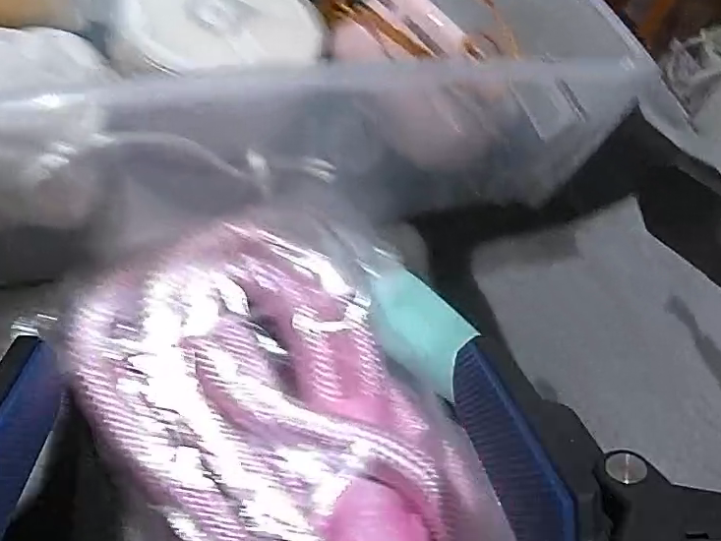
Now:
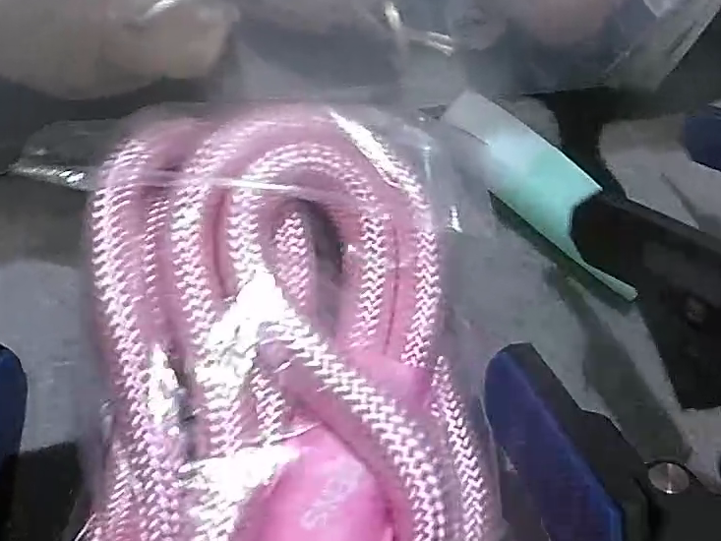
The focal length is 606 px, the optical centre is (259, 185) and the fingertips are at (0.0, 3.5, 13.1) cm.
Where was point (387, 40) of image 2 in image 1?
[252, 184]
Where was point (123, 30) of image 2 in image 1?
out of view
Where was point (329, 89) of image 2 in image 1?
[206, 212]
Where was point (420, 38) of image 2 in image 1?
[298, 165]
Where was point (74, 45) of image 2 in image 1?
out of view
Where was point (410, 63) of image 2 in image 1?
[283, 196]
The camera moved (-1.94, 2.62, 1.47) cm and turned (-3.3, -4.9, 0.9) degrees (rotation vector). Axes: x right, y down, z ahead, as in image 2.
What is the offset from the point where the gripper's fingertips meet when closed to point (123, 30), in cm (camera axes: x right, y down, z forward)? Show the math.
Match in image 1: out of view, so can't triangulate
Depth ≈ 11.3 cm
Right of the camera = (x - centre x) * depth / focal length = (123 - 259) * 11.3 / 606 = -2.5 cm
Down from the camera = (y - centre y) * depth / focal length = (30 - 185) * 11.3 / 606 = -2.9 cm
Offset = (right, down, depth) - fingertips = (-2.5, -2.9, 11.3) - (0.0, 3.5, 13.1) = (-2.5, -6.4, -1.8) cm
Is that point where the fingertips would close? no
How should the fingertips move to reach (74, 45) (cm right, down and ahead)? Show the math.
Match in image 1: out of view, so can't triangulate
Depth ≈ 11.2 cm
Right of the camera ≈ -3.6 cm
Down from the camera ≈ -2.7 cm
Offset = (right, down, depth) - fingertips = (-3.6, -2.7, 11.2) - (0.0, 3.5, 13.1) = (-3.6, -6.2, -1.9) cm
Is that point where the fingertips would close? no
